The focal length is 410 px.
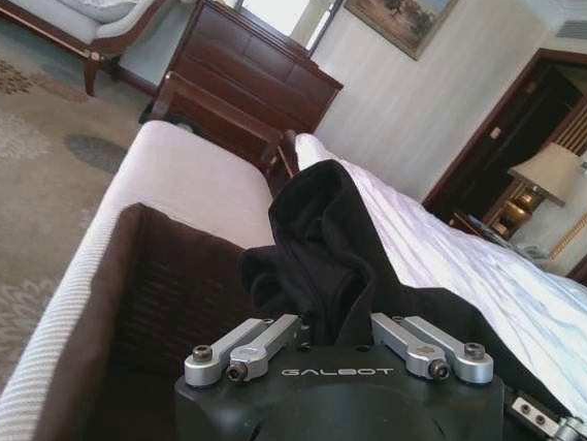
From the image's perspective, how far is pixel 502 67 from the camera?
3.680 m

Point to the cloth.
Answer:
(318, 238)

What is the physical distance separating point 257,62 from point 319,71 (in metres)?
0.455

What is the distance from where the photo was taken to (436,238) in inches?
54.21

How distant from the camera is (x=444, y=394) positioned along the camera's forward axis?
0.373ft

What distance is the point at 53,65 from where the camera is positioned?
8.496 ft

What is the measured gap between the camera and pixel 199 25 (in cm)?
269.1

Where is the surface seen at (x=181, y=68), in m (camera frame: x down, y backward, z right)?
(-1.036, -2.788, -0.767)

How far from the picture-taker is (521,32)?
3.559 meters

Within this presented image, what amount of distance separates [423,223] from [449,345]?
56.28 inches

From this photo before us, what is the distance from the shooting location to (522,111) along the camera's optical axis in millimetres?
3727

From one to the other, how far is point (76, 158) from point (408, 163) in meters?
3.004

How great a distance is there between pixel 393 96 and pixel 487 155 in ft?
3.668

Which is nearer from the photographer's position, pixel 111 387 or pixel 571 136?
pixel 111 387

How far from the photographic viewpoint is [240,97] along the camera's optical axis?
2.947 m

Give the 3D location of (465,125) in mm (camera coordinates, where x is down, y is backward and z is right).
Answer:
(-917, -3887, 1664)

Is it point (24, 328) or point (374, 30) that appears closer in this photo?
point (24, 328)

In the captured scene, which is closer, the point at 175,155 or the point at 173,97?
the point at 175,155
